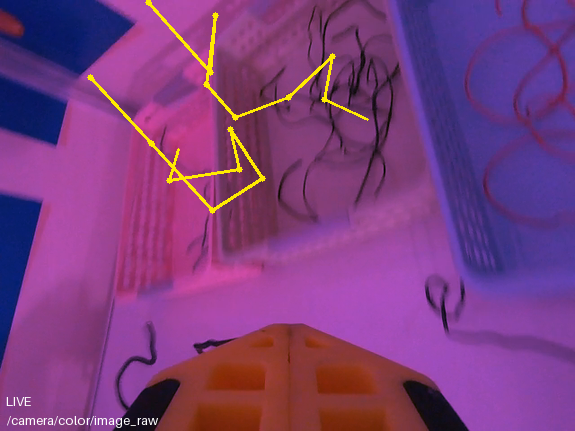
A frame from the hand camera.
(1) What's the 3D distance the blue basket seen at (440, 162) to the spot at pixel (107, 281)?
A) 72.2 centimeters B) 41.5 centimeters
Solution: A)
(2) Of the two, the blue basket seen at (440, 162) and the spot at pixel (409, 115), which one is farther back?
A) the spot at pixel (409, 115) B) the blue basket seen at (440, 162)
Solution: A)
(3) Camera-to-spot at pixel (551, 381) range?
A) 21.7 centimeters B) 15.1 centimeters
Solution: A)
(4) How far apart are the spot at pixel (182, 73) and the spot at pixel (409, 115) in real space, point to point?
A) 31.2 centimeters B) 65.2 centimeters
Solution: A)
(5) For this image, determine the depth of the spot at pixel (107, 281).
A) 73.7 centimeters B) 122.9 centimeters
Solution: A)
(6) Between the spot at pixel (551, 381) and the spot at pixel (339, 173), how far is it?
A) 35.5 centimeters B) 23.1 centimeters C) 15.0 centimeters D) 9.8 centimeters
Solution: B)
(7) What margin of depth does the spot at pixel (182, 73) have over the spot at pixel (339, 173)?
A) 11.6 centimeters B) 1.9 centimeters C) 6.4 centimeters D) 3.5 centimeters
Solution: A)
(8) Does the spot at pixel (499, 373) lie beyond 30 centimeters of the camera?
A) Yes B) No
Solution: B)
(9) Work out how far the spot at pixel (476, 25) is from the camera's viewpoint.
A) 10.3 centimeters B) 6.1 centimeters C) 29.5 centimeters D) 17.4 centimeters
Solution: C)
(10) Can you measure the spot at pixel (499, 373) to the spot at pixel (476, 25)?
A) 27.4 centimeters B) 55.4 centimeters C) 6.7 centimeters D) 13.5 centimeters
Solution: A)
